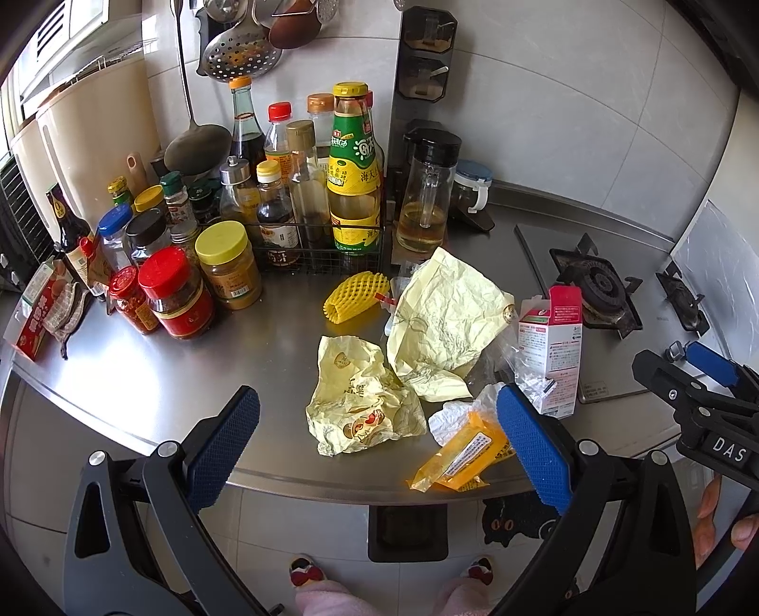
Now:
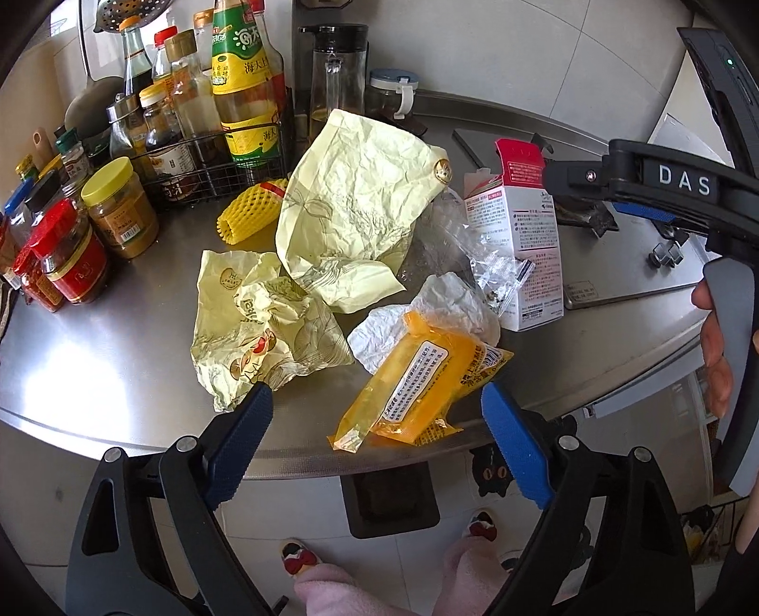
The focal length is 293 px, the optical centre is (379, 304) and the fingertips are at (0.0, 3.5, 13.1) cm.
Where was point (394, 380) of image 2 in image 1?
[456, 452]
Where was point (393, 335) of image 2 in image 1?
[458, 422]
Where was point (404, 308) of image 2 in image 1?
[468, 406]
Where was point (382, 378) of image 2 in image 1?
[448, 449]
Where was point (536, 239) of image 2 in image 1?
[563, 363]
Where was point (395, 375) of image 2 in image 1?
[457, 449]
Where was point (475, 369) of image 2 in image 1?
[505, 450]
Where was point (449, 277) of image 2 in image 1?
[499, 386]
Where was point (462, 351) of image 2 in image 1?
[499, 439]
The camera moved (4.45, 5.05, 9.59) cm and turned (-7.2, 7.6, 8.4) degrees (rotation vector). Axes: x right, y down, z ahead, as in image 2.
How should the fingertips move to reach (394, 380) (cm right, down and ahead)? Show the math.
Match in image 1: (456, 452)
Lens distortion: too large to triangulate
Depth by eye ≈ 15.7 cm
Right of the camera = (x - centre x) × depth / focal length = (394 - 379) × 15.7 / 293 = 0.8 cm
Down from the camera = (y - centre y) × depth / focal length = (380 - 304) × 15.7 / 293 = 4.1 cm
Offset = (right, down, depth) - fingertips = (0.8, 4.1, 15.7) - (0.0, 3.5, 13.1) = (0.8, 0.6, 2.6) cm
Is that point where the fingertips would close? no
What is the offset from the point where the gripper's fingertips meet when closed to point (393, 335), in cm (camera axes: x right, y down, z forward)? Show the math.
Match in image 1: (458, 422)
Lens distortion: too large to triangulate
Depth by eye ≈ 18.3 cm
Right of the camera = (x - centre x) × depth / focal length = (393 - 379) × 18.3 / 293 = 0.9 cm
Down from the camera = (y - centre y) × depth / focal length = (335 - 304) × 18.3 / 293 = 1.9 cm
Offset = (right, down, depth) - fingertips = (0.9, 1.9, 18.3) - (0.0, 3.5, 13.1) = (0.9, -1.6, 5.2) cm
Is that point where the fingertips would close? no
